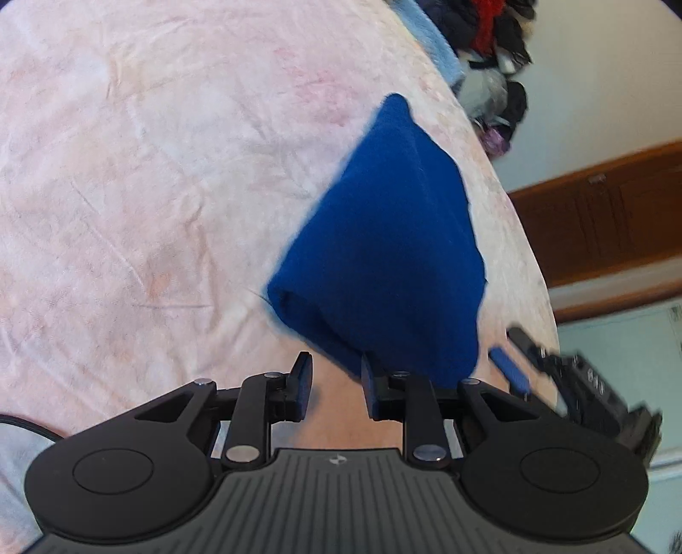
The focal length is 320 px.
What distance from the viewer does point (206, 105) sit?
17.9 cm

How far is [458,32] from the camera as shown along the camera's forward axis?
1.082 meters

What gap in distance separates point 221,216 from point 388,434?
0.654ft

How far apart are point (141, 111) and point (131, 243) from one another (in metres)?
0.085

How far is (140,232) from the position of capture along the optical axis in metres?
0.142

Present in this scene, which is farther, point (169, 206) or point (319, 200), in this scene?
point (319, 200)

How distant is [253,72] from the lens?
0.211 meters

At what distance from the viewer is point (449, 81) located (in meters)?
0.673

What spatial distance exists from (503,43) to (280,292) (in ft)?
6.042

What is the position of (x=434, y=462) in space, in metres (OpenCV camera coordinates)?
(0.020, 0.037, 0.057)

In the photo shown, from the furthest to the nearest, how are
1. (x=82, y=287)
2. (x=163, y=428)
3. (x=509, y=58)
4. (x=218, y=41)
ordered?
1. (x=509, y=58)
2. (x=218, y=41)
3. (x=82, y=287)
4. (x=163, y=428)

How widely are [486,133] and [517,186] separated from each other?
60.4cm

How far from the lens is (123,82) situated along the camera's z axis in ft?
0.449

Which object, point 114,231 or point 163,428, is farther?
point 114,231

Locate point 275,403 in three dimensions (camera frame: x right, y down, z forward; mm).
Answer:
(-19, 37, 93)

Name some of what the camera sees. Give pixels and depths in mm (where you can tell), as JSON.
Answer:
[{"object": "pink bedsheet", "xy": [149, 191], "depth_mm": 148}, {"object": "light blue cloth", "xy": [431, 38], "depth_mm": 630}, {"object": "wooden cabinet", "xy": [605, 212], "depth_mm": 1684}, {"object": "small dark blue garment", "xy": [383, 238]}]

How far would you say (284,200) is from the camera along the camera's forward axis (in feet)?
0.693

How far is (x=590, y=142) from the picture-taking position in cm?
151.2
